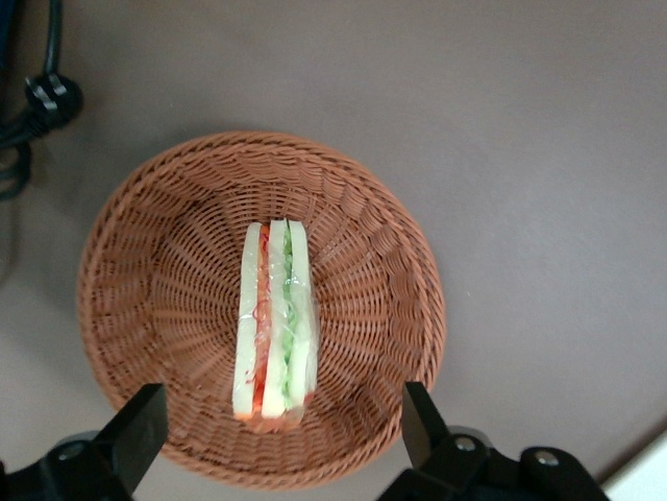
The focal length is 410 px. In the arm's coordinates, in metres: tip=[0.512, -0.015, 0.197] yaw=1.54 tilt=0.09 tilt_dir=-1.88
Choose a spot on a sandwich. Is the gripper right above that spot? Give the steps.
Sandwich: at (272, 323)
Spot straight below the gripper: (339, 287)
Offset right in the picture ~ -0.040 m
Offset up in the picture ~ -0.007 m
Picture right, in the arm's axes = (cos(yaw), sin(yaw)) = (cos(1.54), sin(1.54)) = (0.031, 1.000)
Picture up, in the arm's axes = (-sin(yaw), cos(yaw)) = (-1.000, 0.031)
Move = offset right * picture right + offset up * picture up = -0.040 * (0.031, 1.000) + (-0.007) * (-1.000, 0.031) = (0.006, -0.040) m
Target = tip + move = (0.512, -0.015) + (0.006, -0.040) = (0.518, -0.055) m
Distance to move = sqrt(0.006**2 + (-0.040)**2) = 0.040 m
Lined up (within 0.02 m)? 0.040 >= 0.02, so no
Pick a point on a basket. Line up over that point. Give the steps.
Basket: at (136, 251)
Spot straight below the gripper: (339, 287)
Offset right in the picture ~ -0.170 m
Offset up in the picture ~ 0.033 m
Picture right, in the arm's axes = (cos(yaw), sin(yaw)) = (cos(1.54), sin(1.54)) = (0.031, 1.000)
Picture up, in the arm's axes = (-sin(yaw), cos(yaw)) = (-1.000, 0.031)
Move = offset right * picture right + offset up * picture up = -0.170 * (0.031, 1.000) + 0.033 * (-1.000, 0.031) = (-0.038, -0.169) m
Target = tip + move = (0.512, -0.015) + (-0.038, -0.169) = (0.474, -0.184) m
Distance to move = sqrt((-0.038)**2 + (-0.169)**2) = 0.173 m
Already lined up (within 0.02 m)? 0.173 >= 0.02, so no
